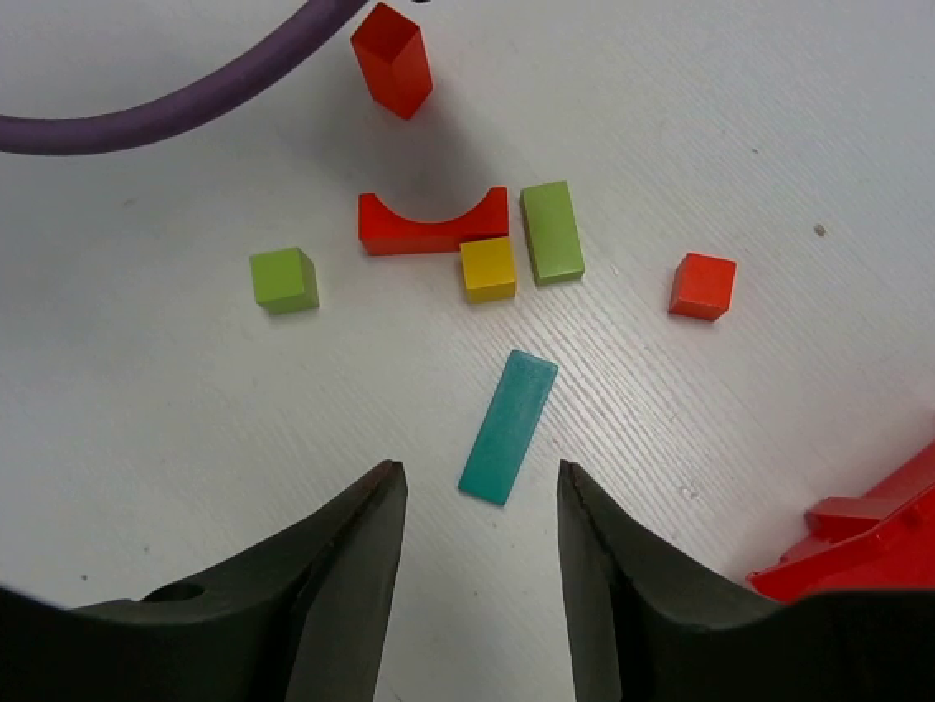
the yellow wooden cube grip opening ... 2.5 cm
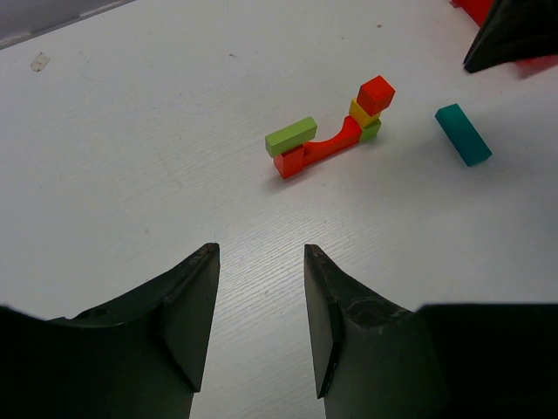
the teal bar at (473, 150) grip opening ... 2.9 cm
